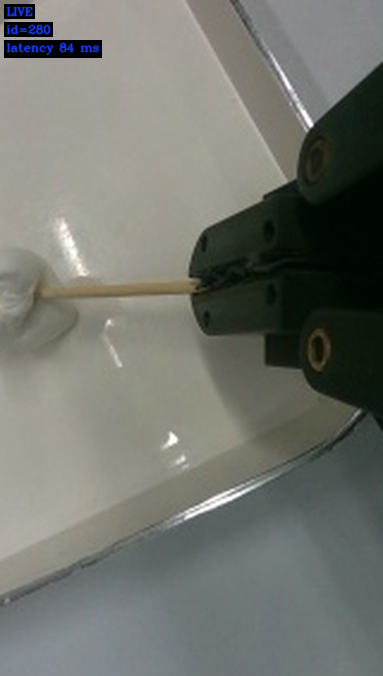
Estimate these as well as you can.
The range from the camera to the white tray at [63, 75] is 5.6 in.
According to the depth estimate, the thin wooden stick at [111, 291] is 4.5 in from the camera.
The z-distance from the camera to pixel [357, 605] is 4.2 in.
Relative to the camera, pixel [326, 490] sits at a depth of 4.4 in.
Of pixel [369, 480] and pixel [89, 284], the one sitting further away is pixel [89, 284].
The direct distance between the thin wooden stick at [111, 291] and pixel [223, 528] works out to 2.3 in.
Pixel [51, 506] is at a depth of 5.2 in.
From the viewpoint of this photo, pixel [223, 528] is 4.7 in away.
